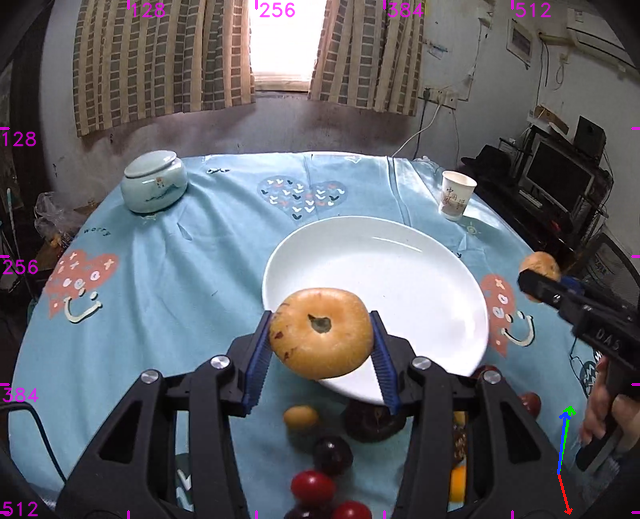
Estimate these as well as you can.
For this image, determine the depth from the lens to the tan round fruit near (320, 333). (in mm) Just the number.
96

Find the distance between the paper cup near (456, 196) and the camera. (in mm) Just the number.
403

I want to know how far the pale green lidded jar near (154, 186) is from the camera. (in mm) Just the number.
336

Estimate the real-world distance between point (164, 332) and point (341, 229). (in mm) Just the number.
257

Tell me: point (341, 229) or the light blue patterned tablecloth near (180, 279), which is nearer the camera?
light blue patterned tablecloth near (180, 279)

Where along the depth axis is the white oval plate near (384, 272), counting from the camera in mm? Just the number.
307

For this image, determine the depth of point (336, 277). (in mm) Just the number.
292

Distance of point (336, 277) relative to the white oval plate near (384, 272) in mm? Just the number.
65

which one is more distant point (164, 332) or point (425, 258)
point (425, 258)

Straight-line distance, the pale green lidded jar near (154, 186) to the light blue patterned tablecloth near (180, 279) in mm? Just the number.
196

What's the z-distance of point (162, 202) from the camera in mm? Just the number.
359

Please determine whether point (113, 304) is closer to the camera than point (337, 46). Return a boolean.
True

